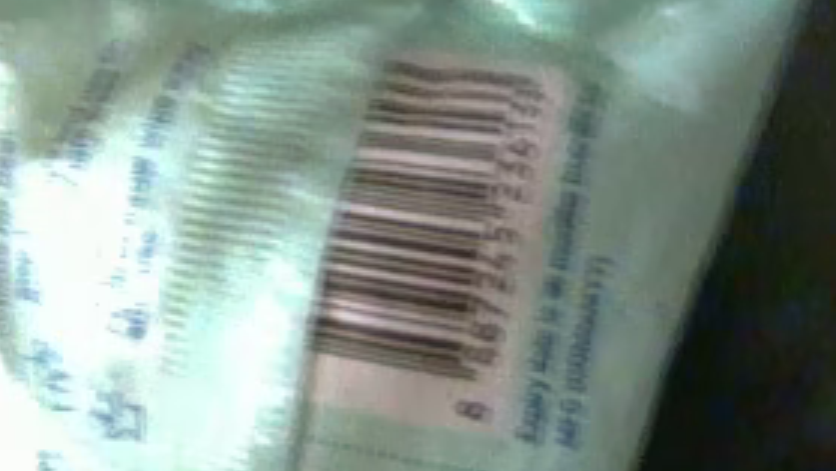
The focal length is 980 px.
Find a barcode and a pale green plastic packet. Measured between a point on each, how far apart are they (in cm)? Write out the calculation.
Barcode: pixel (432, 232), depth ≈ 6.8 cm
Pale green plastic packet: pixel (340, 133), depth ≈ 7.1 cm
Difference across the image ≈ 1.0 cm
Depth difference = 7.1 - 6.8 = 0.3 cm
Straight-line distance = sqrt(difference across the image^2 + depth difference^2) = sqrt(1.0^2 + 0.3^2) = 1.0 cm
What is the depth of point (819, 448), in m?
0.088
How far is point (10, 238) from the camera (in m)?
0.085
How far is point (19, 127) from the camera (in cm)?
8.5
